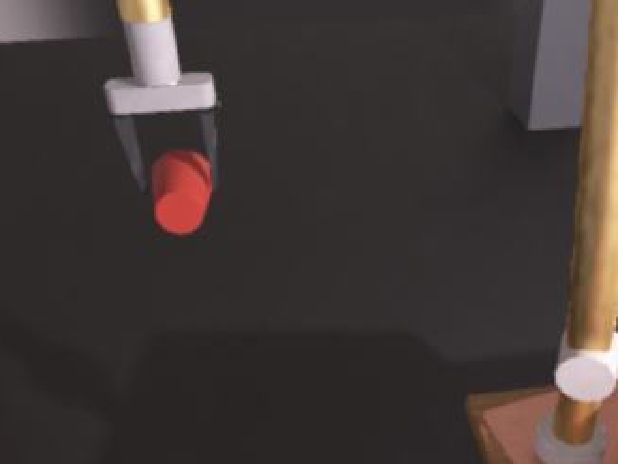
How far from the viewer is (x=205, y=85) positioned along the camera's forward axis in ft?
2.64

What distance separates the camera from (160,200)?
836 millimetres

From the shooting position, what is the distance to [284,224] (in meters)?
2.68

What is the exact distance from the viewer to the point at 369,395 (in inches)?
73.60

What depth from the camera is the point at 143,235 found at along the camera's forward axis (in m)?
2.67
